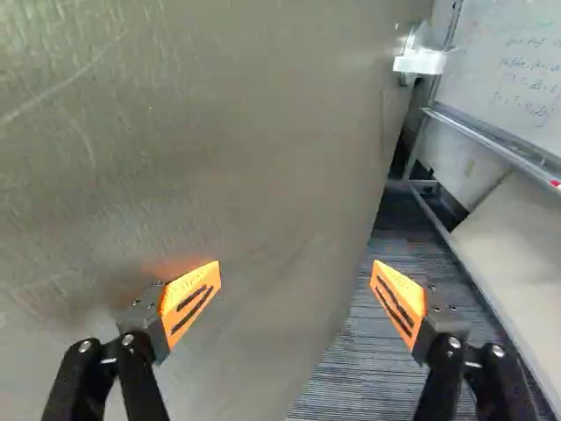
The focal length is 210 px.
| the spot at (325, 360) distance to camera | 84.5 centimetres |
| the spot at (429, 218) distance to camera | 149.2 centimetres |
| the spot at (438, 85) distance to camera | 128.8 centimetres |
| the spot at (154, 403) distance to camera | 7.6 centimetres |
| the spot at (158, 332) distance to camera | 11.3 centimetres |
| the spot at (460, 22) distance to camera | 108.9 centimetres |
